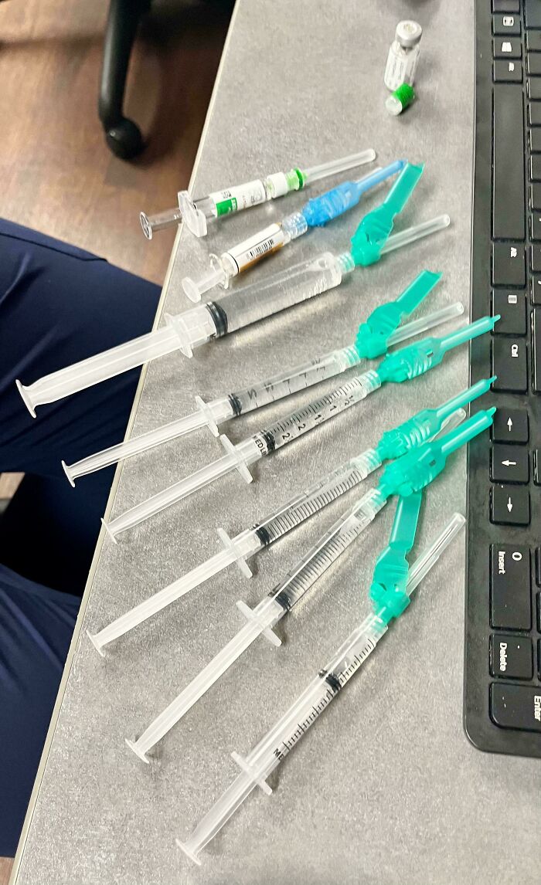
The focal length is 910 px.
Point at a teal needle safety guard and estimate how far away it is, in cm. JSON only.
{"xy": [395, 562], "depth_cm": 38.6}
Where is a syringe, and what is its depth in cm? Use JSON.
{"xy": [236, 305], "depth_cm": 42.8}
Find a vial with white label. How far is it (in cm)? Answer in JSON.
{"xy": [403, 55], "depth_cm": 46.2}
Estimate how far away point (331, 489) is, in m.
0.40
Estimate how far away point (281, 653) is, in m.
0.38
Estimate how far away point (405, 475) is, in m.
0.40
